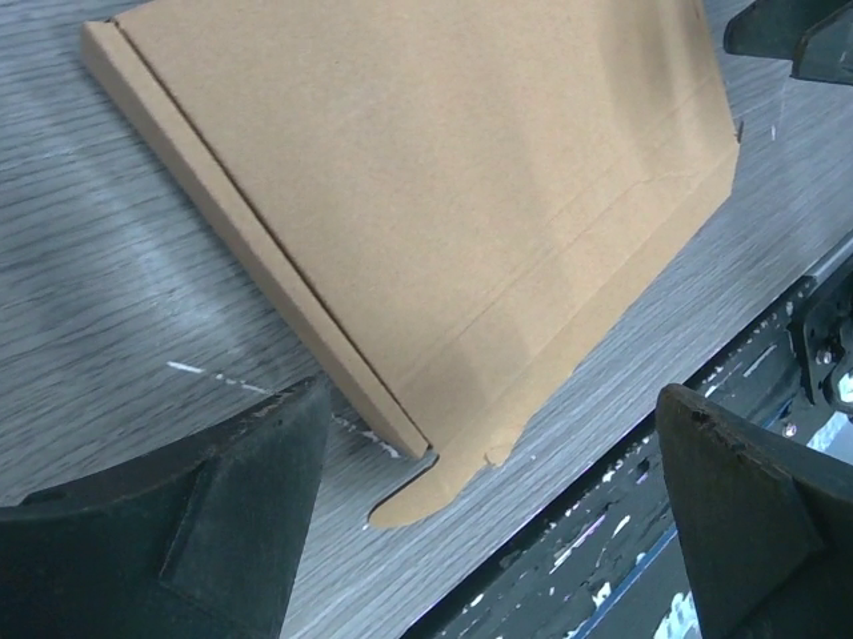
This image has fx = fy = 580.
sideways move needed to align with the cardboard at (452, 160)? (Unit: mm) 12mm to the left
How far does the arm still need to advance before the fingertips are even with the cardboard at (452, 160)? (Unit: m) 0.061m
